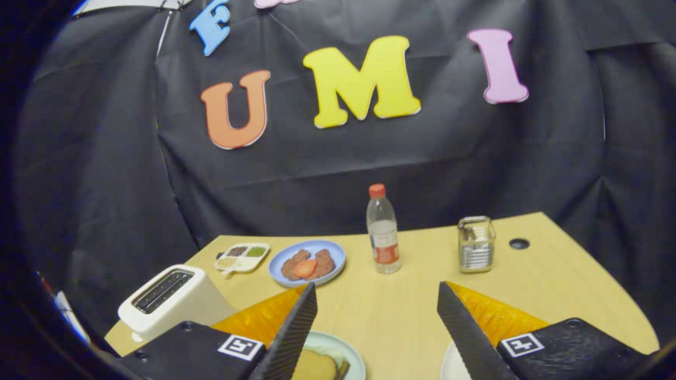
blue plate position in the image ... <333, 253>
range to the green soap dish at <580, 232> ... Green soap dish not visible.
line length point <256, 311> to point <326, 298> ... 42.6 cm.
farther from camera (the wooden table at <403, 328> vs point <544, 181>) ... Point <544, 181>.
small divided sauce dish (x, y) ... <242, 257>
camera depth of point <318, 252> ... 66.6 cm.
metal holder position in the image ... <476, 244>
